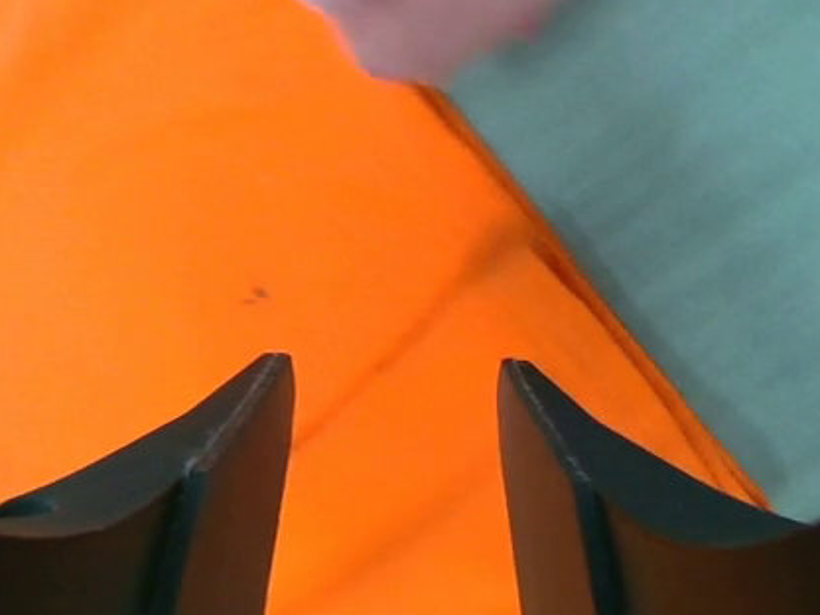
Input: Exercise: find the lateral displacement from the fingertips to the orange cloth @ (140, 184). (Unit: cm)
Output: That's 9.6 cm to the left.
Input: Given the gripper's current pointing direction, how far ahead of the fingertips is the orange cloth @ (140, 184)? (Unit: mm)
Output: Roughly 128 mm.
